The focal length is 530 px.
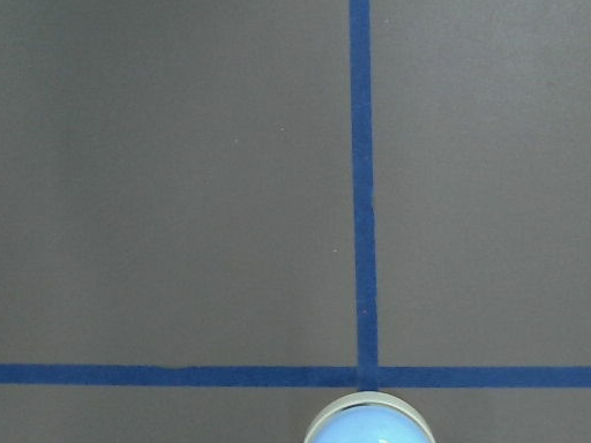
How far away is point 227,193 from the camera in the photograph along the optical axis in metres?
0.265

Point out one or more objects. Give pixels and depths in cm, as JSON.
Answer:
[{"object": "tape crossing", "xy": [366, 375], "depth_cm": 25.1}]

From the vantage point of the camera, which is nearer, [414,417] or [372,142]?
[414,417]

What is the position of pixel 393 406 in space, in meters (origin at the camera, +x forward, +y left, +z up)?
(0.236, -0.044, -0.083)

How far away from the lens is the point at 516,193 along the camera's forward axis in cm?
24.9

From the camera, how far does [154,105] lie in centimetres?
27.3

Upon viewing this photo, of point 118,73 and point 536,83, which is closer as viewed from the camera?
point 536,83

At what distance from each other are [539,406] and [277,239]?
146mm

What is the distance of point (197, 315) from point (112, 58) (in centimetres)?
13.8

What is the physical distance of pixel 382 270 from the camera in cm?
25.4

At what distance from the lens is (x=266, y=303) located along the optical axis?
25.9 centimetres

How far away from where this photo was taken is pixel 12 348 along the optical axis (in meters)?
0.273

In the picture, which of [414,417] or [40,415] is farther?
[40,415]

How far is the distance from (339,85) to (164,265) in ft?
0.406

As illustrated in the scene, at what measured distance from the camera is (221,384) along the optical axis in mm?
258

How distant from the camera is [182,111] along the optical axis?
0.889 feet

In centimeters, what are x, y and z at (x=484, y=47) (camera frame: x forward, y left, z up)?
(25.5, -9.1, 8.4)
